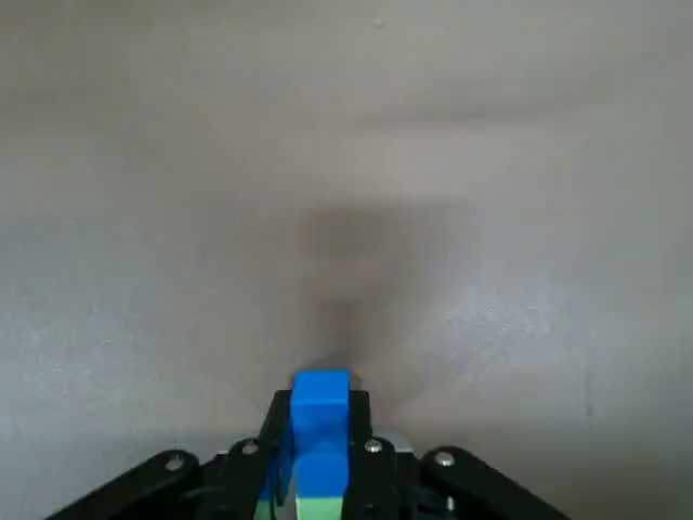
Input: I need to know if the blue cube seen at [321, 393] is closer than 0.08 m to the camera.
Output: no
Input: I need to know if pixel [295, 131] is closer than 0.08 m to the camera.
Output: no
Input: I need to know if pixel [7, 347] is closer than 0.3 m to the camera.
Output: yes
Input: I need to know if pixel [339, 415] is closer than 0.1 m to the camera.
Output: no
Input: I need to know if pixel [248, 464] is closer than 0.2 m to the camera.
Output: yes
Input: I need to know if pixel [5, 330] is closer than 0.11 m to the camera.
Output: no
